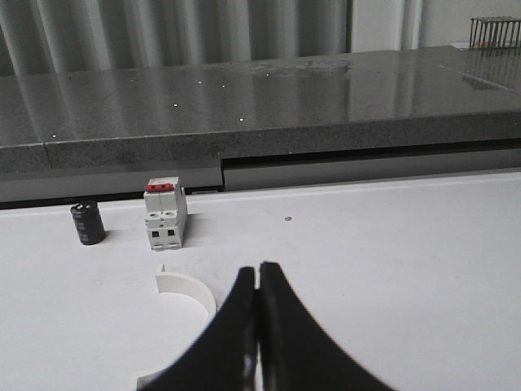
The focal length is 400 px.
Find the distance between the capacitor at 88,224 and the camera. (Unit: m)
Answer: about 0.48 m
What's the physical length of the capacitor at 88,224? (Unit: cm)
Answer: about 5 cm
